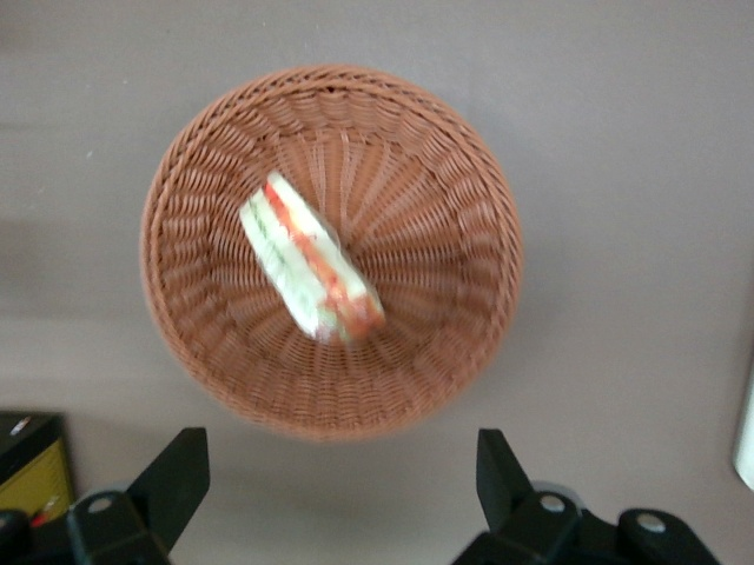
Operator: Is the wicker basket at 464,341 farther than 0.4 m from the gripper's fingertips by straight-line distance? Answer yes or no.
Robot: No.
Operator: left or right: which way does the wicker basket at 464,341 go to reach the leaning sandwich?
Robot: Left.
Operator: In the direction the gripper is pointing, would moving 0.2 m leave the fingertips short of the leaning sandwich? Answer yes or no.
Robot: No.
